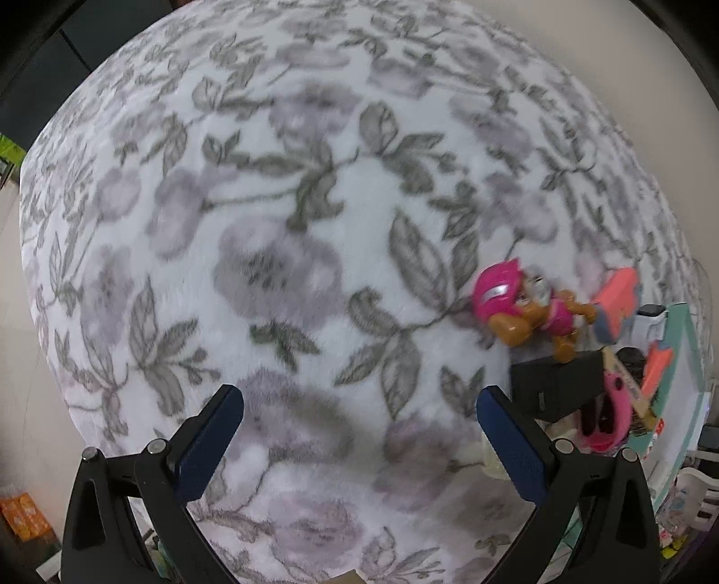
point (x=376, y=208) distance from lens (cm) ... 14.8
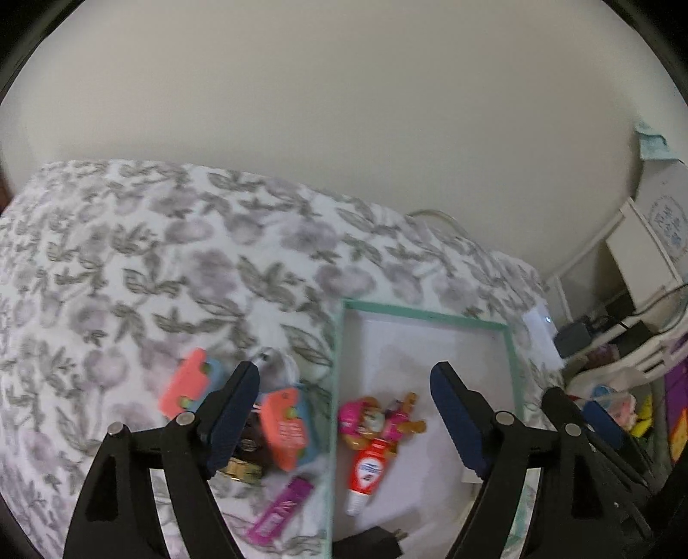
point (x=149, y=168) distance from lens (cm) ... 33.2
